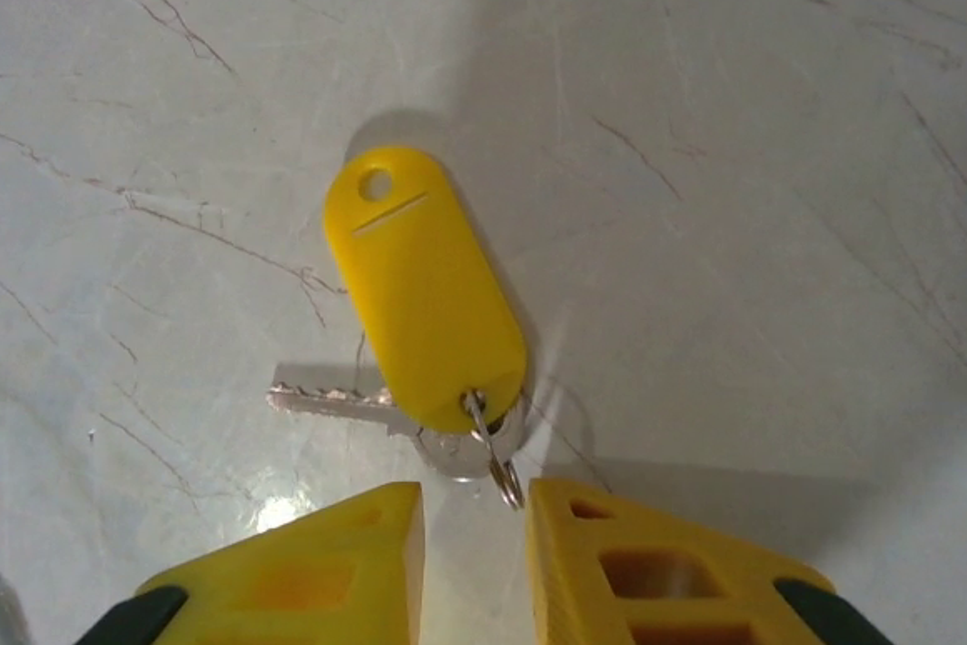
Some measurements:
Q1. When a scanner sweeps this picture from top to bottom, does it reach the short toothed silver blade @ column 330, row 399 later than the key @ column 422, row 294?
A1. yes

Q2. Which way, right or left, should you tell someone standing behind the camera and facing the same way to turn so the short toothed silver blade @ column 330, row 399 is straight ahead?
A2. left

